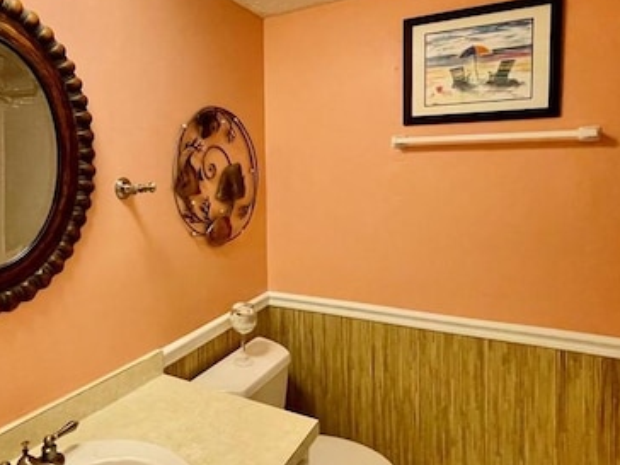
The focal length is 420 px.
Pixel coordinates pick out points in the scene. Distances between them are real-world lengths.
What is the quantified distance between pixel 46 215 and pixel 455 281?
4.68ft

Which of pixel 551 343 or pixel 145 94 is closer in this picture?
pixel 145 94

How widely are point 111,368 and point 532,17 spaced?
1.77 metres

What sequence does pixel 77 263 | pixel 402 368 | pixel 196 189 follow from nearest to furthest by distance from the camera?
pixel 77 263, pixel 196 189, pixel 402 368

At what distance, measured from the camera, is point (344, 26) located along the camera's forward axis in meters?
1.72

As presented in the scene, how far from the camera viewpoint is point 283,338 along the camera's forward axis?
2.05 metres

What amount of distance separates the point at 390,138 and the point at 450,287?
0.61m

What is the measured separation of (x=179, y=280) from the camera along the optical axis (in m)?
1.48

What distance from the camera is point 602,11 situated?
1.43 metres

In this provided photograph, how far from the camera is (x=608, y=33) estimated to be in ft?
4.71

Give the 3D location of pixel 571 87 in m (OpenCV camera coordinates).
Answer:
(0.85, -0.49, 1.49)

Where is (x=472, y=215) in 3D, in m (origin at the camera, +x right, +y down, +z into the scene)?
(0.58, -0.08, 1.67)

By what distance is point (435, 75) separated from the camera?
1615 millimetres

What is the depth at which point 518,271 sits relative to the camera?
165 centimetres

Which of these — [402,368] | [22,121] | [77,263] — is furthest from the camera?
[402,368]

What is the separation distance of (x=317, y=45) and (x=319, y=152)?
462 mm

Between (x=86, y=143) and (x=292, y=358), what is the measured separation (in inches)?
53.9

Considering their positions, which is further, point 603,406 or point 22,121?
point 603,406

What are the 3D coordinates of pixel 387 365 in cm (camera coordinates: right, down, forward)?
(30, 53, 187)

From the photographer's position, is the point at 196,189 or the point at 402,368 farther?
the point at 402,368

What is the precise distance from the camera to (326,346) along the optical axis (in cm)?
196

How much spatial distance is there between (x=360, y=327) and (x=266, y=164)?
2.72ft

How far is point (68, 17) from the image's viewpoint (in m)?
0.99
